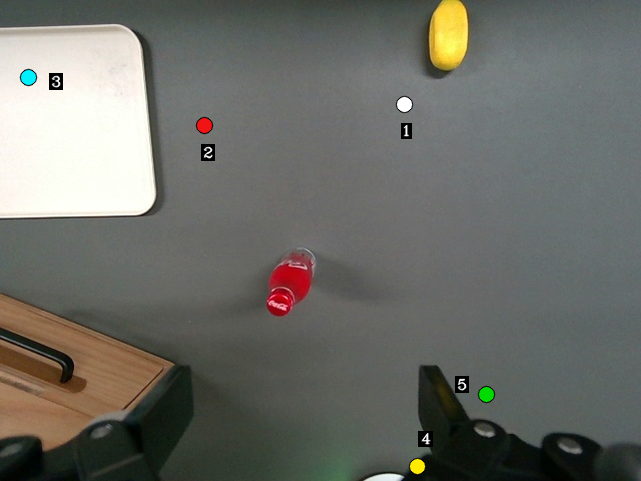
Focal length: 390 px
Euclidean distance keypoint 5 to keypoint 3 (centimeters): 85.8
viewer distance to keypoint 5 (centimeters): 62.8
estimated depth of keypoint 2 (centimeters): 56.9
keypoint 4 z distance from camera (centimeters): 7.6
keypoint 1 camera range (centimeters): 55.4
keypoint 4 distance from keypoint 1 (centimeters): 54.4
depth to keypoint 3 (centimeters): 56.2
